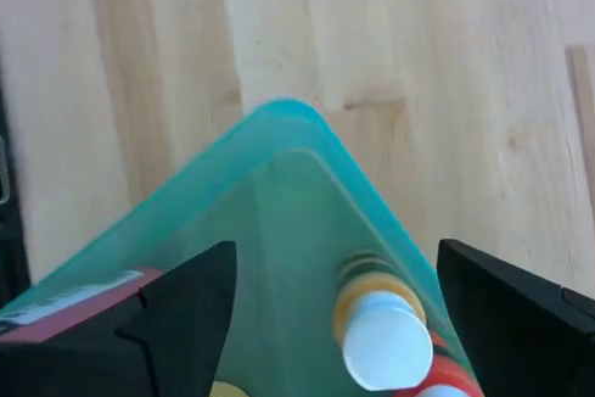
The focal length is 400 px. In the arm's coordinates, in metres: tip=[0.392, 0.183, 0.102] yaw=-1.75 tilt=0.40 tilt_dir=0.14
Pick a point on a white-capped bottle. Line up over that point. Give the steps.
White-capped bottle: pixel (388, 340)
Where the gripper would land: (355, 231)
Gap right in the image ≈ 0.012 m
Gap up in the image ≈ -0.025 m
Image right, in the arm's axes = (cos(yaw), sin(yaw)) = (cos(-1.75), sin(-1.75)) = (-0.178, -0.984)
Image up, in the arm's axes = (-sin(yaw), cos(yaw)) = (0.984, -0.178)
Move = gap right × image right + gap up × image up = 0.012 × (-0.178, -0.984) + (-0.025) × (0.984, -0.178) = (-0.027, -0.007) m
Target = tip + move = (0.392, 0.183) + (-0.027, -0.007) = (0.365, 0.176) m
Length of the move = √((-0.027)² + (-0.007)²) = 0.028 m
Already lined up (within 0.02 m)? 0.028 ≥ 0.02, so no
